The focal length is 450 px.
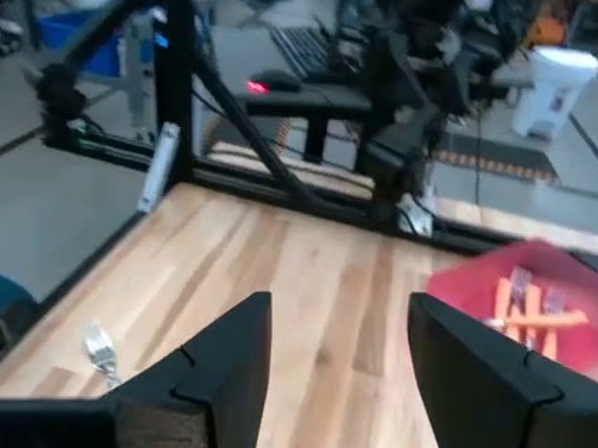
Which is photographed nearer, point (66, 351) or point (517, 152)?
point (66, 351)

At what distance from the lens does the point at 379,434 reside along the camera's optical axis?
46.5 cm

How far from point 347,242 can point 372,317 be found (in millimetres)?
165

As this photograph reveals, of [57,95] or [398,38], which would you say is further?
[57,95]

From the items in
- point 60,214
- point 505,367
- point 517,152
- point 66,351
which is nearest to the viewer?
point 505,367

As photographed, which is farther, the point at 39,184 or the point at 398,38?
the point at 39,184

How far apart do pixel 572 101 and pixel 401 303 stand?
3.493 m

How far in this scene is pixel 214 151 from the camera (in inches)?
35.56

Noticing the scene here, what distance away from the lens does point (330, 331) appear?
0.573m

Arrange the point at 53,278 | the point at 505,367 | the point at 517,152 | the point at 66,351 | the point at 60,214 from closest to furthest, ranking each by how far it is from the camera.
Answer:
the point at 505,367 < the point at 66,351 < the point at 53,278 < the point at 60,214 < the point at 517,152

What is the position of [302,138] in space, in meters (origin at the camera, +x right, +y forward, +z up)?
(0.009, 1.166, 0.218)

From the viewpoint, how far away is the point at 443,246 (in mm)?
749

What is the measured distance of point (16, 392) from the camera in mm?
450

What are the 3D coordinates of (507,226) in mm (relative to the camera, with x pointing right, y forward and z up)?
(388, 836, -6)

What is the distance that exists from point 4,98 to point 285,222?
2.907 meters

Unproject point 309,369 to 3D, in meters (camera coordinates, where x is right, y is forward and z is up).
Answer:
(0.012, 0.521, -0.170)

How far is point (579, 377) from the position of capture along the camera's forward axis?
0.213 feet

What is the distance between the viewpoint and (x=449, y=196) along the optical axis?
2683mm

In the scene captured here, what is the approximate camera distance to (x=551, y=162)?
3.257 meters

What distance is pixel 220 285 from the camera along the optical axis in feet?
2.022

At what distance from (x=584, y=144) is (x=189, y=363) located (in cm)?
428.4

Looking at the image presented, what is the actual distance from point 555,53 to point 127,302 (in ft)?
12.611

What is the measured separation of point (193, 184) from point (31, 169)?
185.0 centimetres
